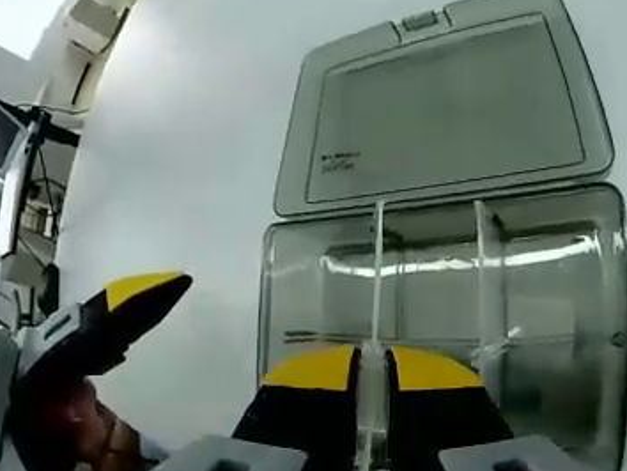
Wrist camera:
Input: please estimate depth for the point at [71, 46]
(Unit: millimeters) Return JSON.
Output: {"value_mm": 3567}
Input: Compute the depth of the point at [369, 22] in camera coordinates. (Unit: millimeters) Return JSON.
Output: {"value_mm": 243}
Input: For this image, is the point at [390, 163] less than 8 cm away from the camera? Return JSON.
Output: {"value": false}
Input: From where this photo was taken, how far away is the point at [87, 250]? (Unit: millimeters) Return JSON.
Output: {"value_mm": 482}
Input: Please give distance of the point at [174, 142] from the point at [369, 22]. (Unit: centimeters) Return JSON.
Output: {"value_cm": 23.8}
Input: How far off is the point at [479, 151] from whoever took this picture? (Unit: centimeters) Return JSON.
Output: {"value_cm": 15.5}
